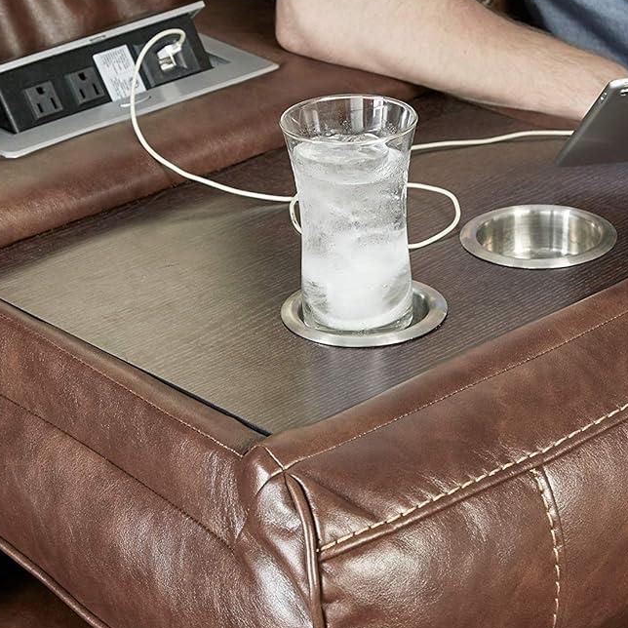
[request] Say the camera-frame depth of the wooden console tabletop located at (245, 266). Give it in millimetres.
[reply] About 1646 mm
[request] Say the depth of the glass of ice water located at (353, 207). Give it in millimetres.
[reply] About 1505 mm
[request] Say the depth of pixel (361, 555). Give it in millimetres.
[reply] About 1370 mm
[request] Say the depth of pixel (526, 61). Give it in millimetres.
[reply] About 1905 mm
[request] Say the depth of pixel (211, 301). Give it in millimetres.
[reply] About 1600 mm
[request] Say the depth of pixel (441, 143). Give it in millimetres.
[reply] About 1826 mm
